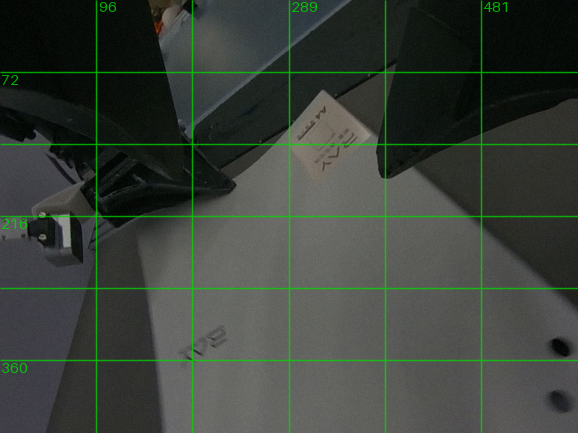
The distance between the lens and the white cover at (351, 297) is 0.250 metres.
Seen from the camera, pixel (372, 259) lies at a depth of 0.248 metres.
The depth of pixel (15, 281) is 0.632 metres.
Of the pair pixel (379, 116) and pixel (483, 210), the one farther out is pixel (379, 116).
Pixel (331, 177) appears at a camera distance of 0.307 metres.
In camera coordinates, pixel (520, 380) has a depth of 0.166 metres.
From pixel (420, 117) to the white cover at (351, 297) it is 0.169 metres.
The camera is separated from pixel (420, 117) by 0.105 metres.
